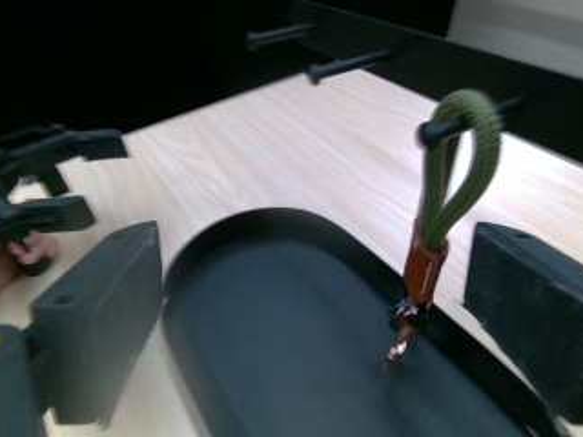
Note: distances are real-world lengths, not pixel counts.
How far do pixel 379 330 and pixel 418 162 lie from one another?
213 millimetres

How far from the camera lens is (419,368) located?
0.26 meters

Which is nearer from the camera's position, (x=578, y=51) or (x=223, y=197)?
(x=223, y=197)

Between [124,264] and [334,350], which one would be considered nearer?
[124,264]

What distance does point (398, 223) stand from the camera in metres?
0.36

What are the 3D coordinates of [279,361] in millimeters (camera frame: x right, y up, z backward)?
(-8, -97, -268)

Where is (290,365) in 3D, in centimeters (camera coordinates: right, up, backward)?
(-0.1, -9.8, -26.5)

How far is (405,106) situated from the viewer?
518 mm

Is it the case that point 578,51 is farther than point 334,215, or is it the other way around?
point 578,51

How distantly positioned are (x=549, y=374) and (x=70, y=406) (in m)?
0.09

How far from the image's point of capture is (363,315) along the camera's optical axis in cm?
28.8

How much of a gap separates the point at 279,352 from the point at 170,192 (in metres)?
0.22

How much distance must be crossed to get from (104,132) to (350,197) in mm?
228

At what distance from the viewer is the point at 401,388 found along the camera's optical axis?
0.812ft

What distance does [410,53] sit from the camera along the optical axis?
17.0 cm

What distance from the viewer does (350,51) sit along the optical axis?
202 mm

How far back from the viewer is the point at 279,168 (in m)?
0.43

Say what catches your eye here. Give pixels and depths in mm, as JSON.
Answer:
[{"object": "keychain", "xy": [439, 226], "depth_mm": 154}]
